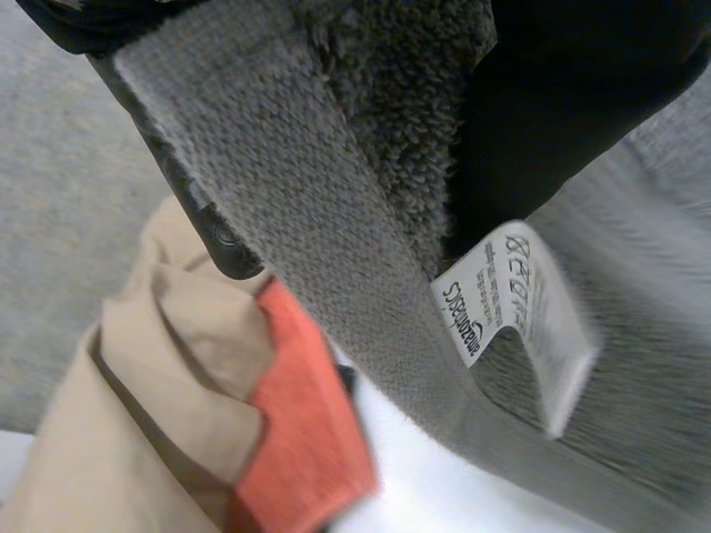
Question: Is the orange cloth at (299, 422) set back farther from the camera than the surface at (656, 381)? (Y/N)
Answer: Y.

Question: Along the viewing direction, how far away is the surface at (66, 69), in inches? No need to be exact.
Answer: The surface at (66, 69) has a depth from the camera of 21in.

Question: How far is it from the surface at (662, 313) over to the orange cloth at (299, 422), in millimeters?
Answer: In the real scene, the surface at (662, 313) and the orange cloth at (299, 422) are separated by 211mm, point to point.

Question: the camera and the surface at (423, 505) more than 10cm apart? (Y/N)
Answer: Y.

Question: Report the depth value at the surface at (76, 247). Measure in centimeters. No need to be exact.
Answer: Along the camera's viewing axis, the surface at (76, 247) is 58cm out.

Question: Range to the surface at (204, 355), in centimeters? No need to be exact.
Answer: Seen from the camera, the surface at (204, 355) lies at a depth of 30cm.

